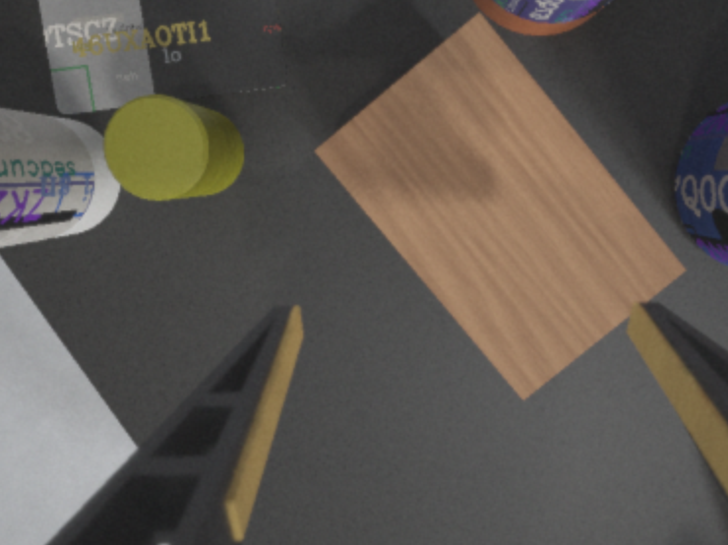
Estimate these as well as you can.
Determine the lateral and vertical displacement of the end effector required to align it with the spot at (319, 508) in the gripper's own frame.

left 4.6 centimetres, down 13.2 centimetres

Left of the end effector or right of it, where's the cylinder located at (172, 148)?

left

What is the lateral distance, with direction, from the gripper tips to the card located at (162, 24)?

left 10.1 centimetres

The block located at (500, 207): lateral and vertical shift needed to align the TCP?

right 1.5 centimetres, up 0.1 centimetres

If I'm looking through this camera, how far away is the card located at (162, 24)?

17.8 centimetres

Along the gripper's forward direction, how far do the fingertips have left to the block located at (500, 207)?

4.7 centimetres

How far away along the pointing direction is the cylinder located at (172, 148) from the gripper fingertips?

6.9 centimetres

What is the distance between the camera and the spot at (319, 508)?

19.0 centimetres

